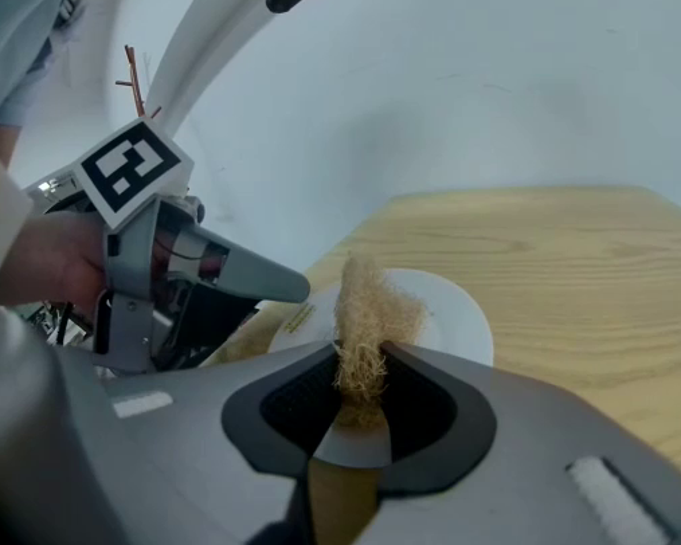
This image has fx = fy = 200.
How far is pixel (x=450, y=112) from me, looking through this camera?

Approximately 28.1 centimetres.

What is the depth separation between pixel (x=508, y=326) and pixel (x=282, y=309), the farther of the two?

Approximately 10.4 centimetres.

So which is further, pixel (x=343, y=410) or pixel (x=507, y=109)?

Pixel (x=507, y=109).

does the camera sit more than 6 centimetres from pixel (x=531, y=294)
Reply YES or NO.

YES.

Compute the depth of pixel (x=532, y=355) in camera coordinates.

Approximately 8.7 centimetres.

